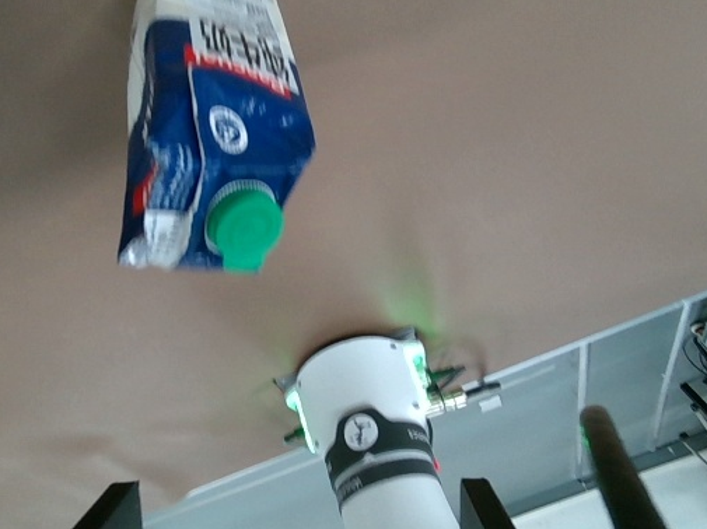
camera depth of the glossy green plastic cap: 22.0 cm
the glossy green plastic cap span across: 3.1 cm
